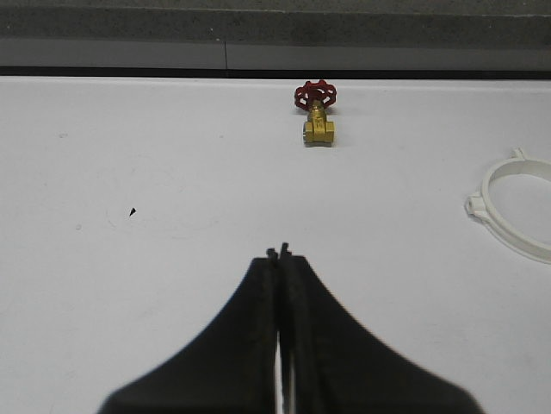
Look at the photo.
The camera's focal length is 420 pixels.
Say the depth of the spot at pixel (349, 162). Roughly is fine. Looks like 48 cm.
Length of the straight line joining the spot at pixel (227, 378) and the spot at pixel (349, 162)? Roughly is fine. They're about 43 cm apart.
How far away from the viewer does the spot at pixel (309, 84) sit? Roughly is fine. Around 50 cm.
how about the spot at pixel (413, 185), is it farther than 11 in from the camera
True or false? true
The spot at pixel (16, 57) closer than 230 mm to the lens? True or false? false
